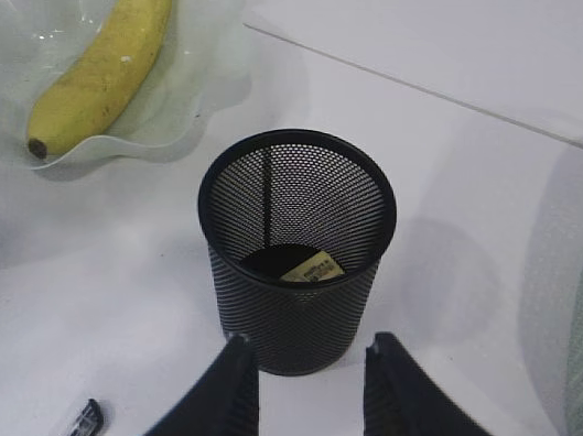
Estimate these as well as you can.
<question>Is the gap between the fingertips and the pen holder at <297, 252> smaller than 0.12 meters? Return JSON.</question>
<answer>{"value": false}</answer>
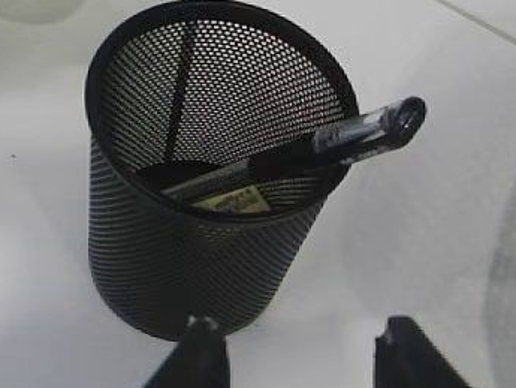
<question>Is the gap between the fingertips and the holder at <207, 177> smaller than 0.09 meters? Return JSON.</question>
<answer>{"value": false}</answer>
